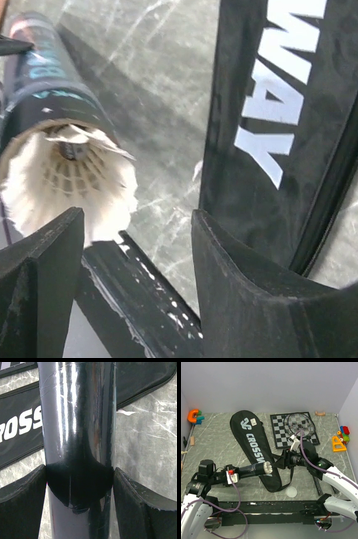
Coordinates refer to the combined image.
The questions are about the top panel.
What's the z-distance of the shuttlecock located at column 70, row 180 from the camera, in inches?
roughly 7 inches

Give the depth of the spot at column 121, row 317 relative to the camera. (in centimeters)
roughly 40 centimeters

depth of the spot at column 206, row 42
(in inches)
roughly 14 inches

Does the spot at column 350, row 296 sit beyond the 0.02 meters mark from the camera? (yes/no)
yes

